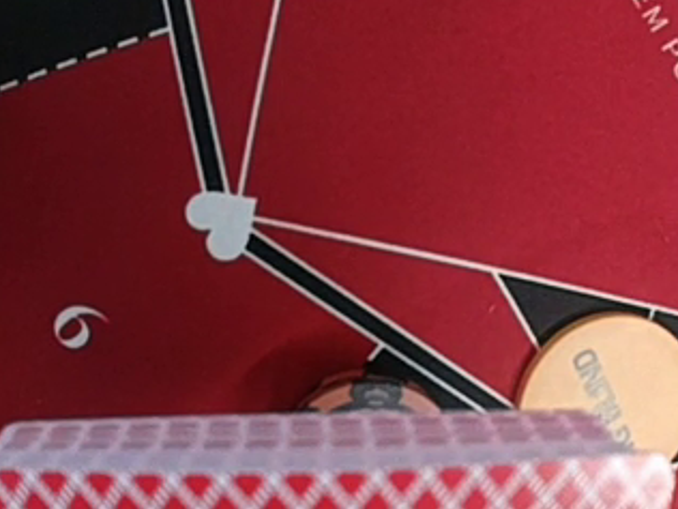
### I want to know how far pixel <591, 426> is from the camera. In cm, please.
Around 6.1 cm.

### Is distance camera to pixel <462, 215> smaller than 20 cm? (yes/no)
Yes.

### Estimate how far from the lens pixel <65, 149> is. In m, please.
I'd say 0.157 m.

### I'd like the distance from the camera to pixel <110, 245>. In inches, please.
Approximately 6.3 in.

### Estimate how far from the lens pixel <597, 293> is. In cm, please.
Looks like 16.6 cm.

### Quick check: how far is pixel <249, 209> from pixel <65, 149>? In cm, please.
I'd say 4.5 cm.

